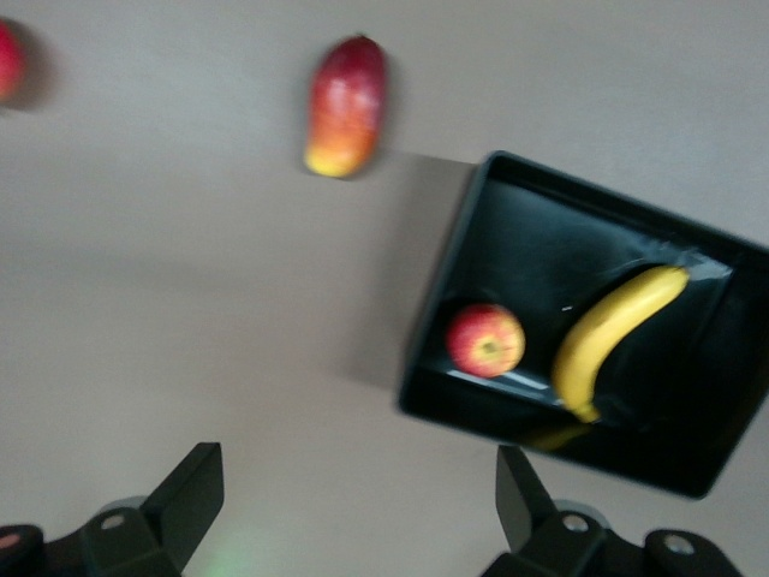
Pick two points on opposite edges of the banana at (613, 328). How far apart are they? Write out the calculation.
Actual size ≈ 17.0 cm
Edge pixels: (563, 405), (654, 267)
Size in pixels = sqrt((654 - 563)^2 + (405 - 267)^2) = 165 px
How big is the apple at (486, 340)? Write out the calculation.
Actual size ≈ 7.5 cm
Edge pixels: (446, 340), (524, 340)
Size in pixels = 524 - 446 = 78 px
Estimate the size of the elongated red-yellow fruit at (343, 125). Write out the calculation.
Actual size ≈ 11.7 cm
Edge pixels: (336, 177), (356, 36)
Size in pixels = sqrt((356 - 336)^2 + (177 - 36)^2) = 142 px
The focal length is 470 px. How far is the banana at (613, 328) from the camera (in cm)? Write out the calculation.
Depth = focal length * actual size / size in pixels = 470 * 17.0 / 165 = 48.4 cm
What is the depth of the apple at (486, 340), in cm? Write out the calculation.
Depth = focal length * actual size / size in pixels = 470 * 7.5 / 78 = 45.2 cm
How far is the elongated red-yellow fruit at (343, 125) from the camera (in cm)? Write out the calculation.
Depth = focal length * actual size / size in pixels = 470 * 11.7 / 142 = 38.7 cm
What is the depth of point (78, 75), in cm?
43.7
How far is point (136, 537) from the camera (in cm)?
9.8
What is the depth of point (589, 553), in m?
0.094
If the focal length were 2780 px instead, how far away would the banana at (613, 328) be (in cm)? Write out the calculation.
Depth = focal length * actual size / size in pixels = 2780 * 17.0 / 165 = 286.4 cm
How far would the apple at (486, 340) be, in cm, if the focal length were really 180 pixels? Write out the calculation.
Depth = focal length * actual size / size in pixels = 180 * 7.5 / 78 = 17.3 cm
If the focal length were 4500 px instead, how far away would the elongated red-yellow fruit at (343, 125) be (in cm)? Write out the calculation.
Depth = focal length * actual size / size in pixels = 4500 * 11.7 / 142 = 370.8 cm
